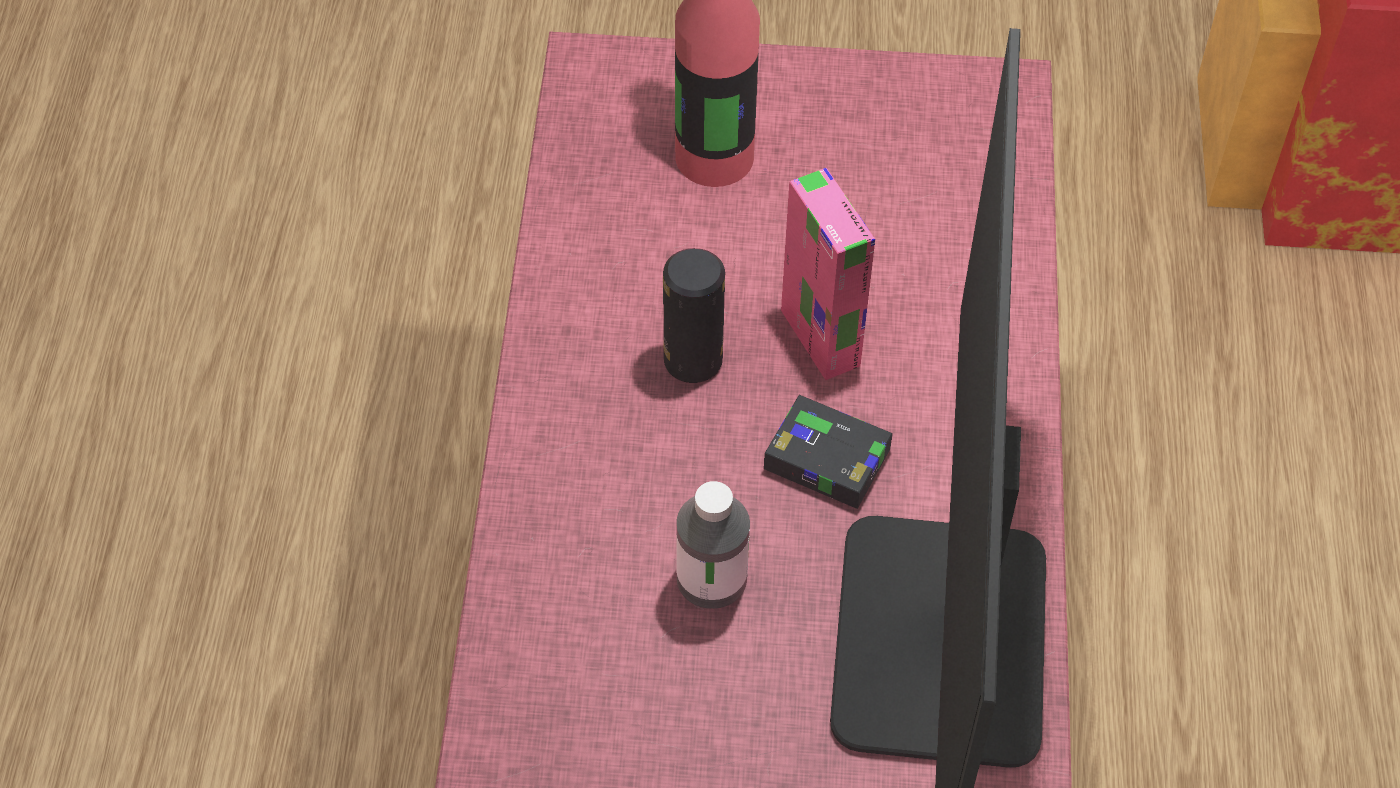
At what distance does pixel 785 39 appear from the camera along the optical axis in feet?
11.503

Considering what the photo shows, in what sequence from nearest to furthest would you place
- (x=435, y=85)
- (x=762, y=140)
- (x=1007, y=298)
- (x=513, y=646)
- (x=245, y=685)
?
1. (x=1007, y=298)
2. (x=513, y=646)
3. (x=762, y=140)
4. (x=245, y=685)
5. (x=435, y=85)

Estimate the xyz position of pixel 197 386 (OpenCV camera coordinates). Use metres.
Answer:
(-0.709, -0.011, 3.111)

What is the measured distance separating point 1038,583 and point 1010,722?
0.133 meters

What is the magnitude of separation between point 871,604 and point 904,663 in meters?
0.060

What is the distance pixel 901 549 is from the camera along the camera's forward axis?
1.864 meters

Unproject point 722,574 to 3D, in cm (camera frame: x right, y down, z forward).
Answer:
(1.8, 14.7, 179.7)

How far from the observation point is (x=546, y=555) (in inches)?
73.60

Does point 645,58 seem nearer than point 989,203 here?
No

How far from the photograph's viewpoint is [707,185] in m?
2.104

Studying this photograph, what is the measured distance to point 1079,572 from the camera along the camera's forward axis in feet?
9.677

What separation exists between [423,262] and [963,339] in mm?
1557

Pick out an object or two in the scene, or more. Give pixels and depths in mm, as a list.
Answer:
- box (826,273): 1869 mm
- bottle (712,547): 1767 mm

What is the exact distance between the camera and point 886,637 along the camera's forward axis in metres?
1.816

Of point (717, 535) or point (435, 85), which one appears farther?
point (435, 85)

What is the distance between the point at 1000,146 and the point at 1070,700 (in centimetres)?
138.9

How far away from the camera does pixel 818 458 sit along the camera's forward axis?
6.222 ft

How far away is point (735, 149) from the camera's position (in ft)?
6.785
